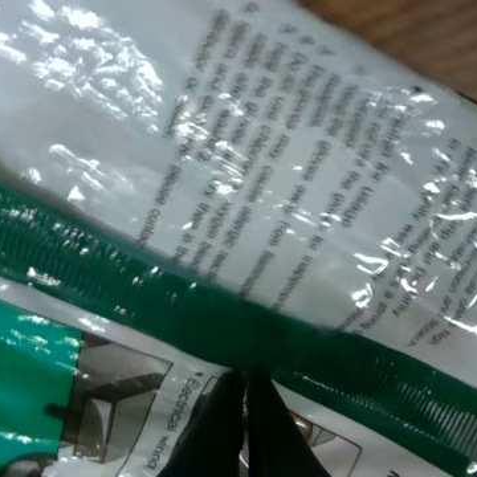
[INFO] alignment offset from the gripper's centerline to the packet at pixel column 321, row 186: 1.5 cm right and 4.5 cm up
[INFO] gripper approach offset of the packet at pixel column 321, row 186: 0.9 cm
